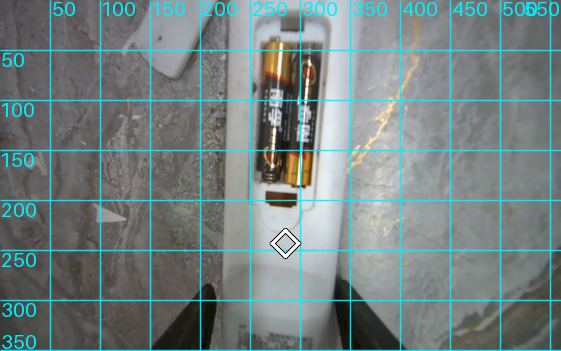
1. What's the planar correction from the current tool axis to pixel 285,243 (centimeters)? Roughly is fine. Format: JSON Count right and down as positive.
{"right_cm": 0, "down_cm": -4}
